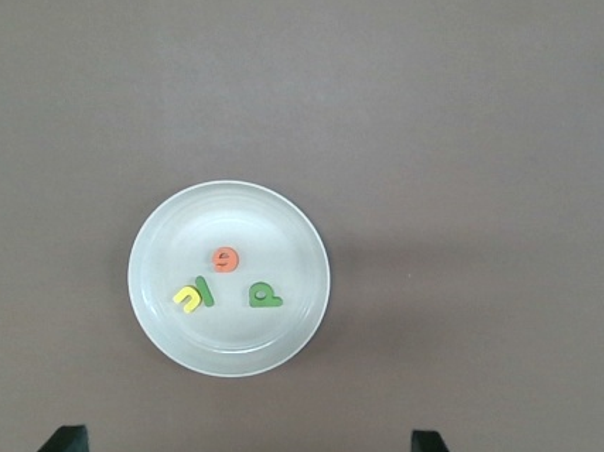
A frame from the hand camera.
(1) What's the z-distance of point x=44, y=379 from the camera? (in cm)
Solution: 56.9cm.
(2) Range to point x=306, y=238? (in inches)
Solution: 21.5in.
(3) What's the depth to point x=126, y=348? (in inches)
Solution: 22.3in.
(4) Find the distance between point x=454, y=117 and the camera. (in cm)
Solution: 54.7cm.
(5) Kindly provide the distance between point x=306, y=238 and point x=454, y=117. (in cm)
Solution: 18.9cm.
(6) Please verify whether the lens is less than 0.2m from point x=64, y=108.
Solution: No.
